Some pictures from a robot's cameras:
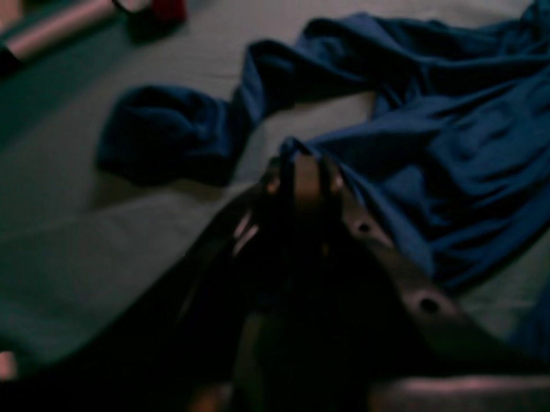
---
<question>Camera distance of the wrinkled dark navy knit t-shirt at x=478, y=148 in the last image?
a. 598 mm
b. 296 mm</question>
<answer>b</answer>
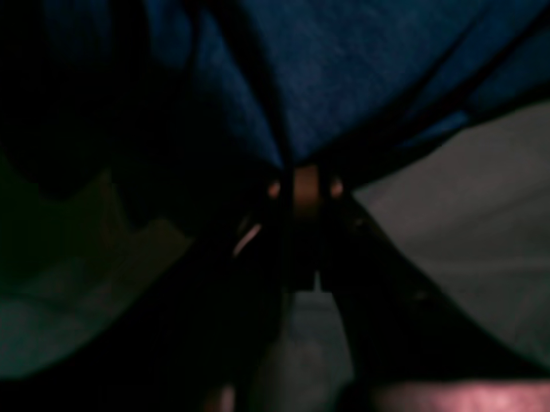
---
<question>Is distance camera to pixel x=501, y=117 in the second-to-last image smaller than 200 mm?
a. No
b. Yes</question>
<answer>a</answer>
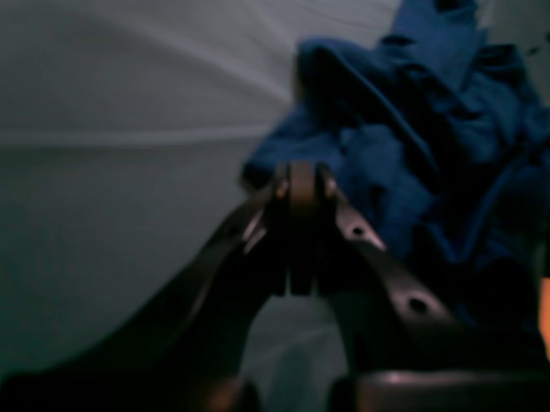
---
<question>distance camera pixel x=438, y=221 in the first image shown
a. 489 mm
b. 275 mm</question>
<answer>b</answer>
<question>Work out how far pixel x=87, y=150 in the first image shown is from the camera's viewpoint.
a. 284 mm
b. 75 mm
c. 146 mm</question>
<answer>a</answer>
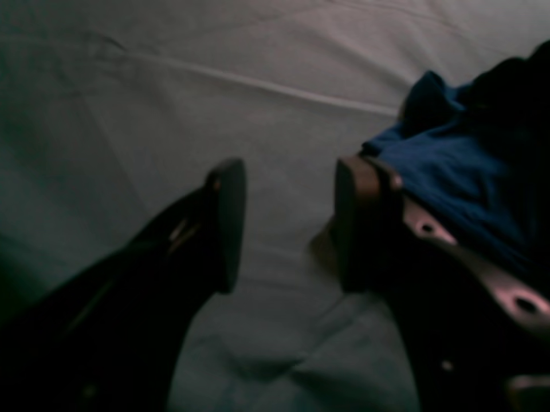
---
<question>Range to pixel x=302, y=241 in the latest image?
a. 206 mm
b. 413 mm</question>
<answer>a</answer>
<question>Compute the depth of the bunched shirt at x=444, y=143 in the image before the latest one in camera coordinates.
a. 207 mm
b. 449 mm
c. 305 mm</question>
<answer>a</answer>
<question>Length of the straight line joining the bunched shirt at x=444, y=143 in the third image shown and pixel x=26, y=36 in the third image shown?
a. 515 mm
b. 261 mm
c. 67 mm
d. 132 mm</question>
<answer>b</answer>
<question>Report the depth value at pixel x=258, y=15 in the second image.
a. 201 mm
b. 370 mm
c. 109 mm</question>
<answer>c</answer>
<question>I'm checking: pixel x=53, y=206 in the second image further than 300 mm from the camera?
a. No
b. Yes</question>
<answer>a</answer>
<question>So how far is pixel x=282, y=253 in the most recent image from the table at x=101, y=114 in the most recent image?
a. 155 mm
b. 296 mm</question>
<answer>a</answer>
